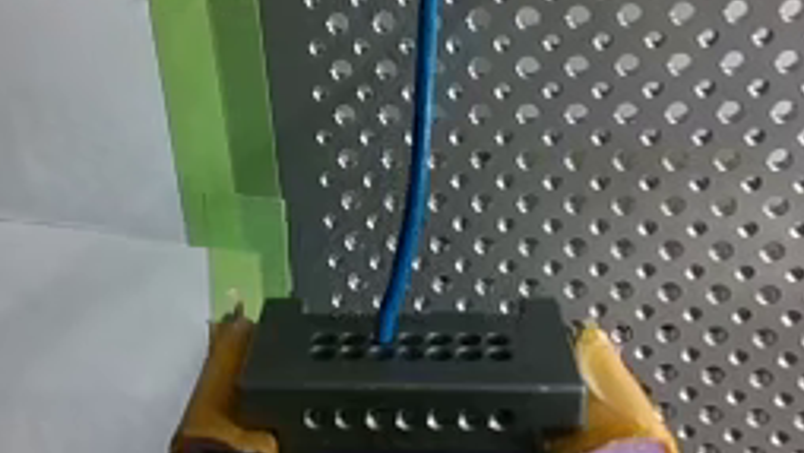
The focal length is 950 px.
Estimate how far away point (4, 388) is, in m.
0.521
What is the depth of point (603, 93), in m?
0.393
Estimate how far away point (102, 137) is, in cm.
44.6
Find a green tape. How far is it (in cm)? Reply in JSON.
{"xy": [207, 93], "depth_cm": 42.6}
